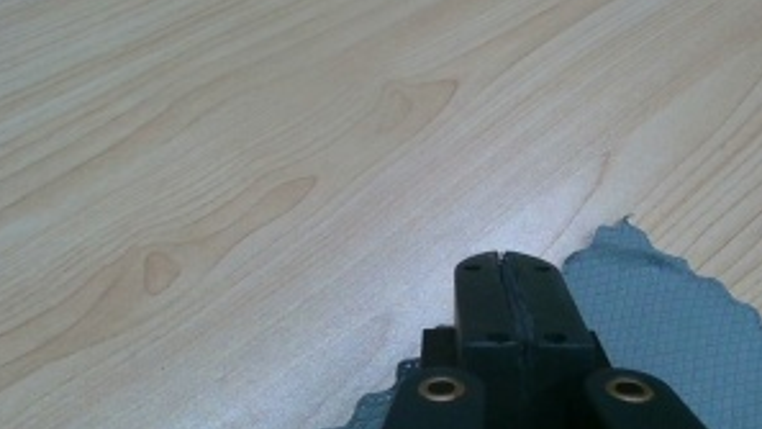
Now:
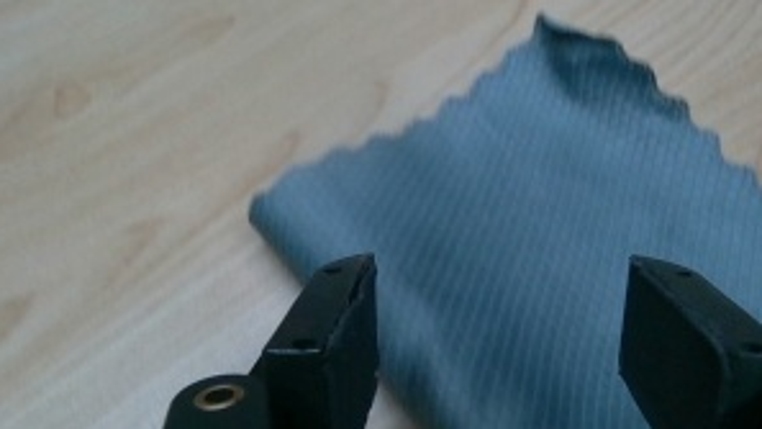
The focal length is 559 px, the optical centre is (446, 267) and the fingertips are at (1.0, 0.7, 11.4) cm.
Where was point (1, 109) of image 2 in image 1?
[92, 283]
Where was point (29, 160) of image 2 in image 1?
[122, 343]
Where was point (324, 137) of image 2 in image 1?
[414, 323]
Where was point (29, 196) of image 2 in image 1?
[126, 386]
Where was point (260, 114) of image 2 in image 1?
[349, 294]
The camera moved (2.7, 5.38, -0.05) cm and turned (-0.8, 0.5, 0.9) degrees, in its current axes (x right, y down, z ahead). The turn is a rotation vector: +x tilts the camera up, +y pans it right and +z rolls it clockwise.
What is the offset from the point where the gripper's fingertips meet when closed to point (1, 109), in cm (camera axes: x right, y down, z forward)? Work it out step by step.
Match in image 1: (92, 283)
Lens distortion: small
Corrected for the turn = (92, 283) rotated by (0.8, -0.5, -0.9) degrees = (85, 281)
Parallax in y = 281 − 109 = 172 px
Pixels from centre = 281 − 267 = 14 px
Depth = (focal length × move down − pixels from centre × move ahead) / parallax = (559 × 5.38 − 14 × (-0.05)) / 172 = (3007.42 − (-0.7)) / 172 = 3008.12 / 172 = 17.5 cm
Right of the camera ≈ -14.1 cm
Down from the camera ≈ -5.0 cm
Offset = (right, down, depth) − fingertips = (-14.1, -5.0, 17.5) − (1.0, 0.7, 11.4) = (-15.1, -5.7, 6.1) cm
Would closing now pinch that exact spot? no
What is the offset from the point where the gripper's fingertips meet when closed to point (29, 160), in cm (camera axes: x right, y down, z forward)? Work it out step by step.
Match in image 1: (122, 343)
Lens distortion: small
Corrected for the turn = (122, 343) rotated by (0.8, -0.5, -0.9) degrees = (117, 341)
Parallax in y = 341 − 160 = 181 px
Pixels from centre = 341 − 267 = 74 px
Depth = (focal length × move down − pixels from centre × move ahead) / parallax = (559 × 5.38 − 74 × (-0.05)) / 181 = (3007.42 − (-3.7)) / 181 = 3011.12 / 181 = 16.6 cm
Right of the camera = (x − centre x) × depth / focal length = (29 − 446) × 16.6 / 559 = -12.4 cm
Down from the camera = (y − centre y) × depth / focal length = (160 − 267) × 16.6 / 559 = -3.2 cm
Offset = (right, down, depth) − fingertips = (-12.4, -3.2, 16.6) − (1.0, 0.7, 11.4) = (-13.4, -3.9, 5.2) cm
Would closing now pinch that exact spot? no
